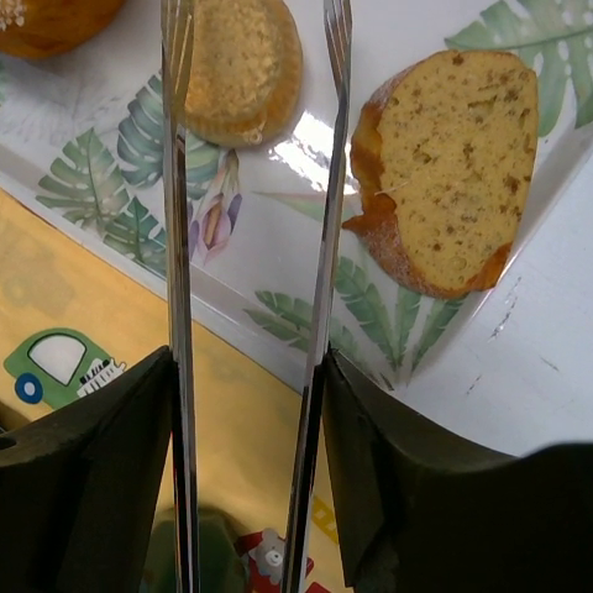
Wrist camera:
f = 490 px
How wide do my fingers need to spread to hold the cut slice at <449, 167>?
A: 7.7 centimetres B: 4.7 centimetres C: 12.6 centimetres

A

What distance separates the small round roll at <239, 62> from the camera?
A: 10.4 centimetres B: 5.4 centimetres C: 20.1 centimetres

C

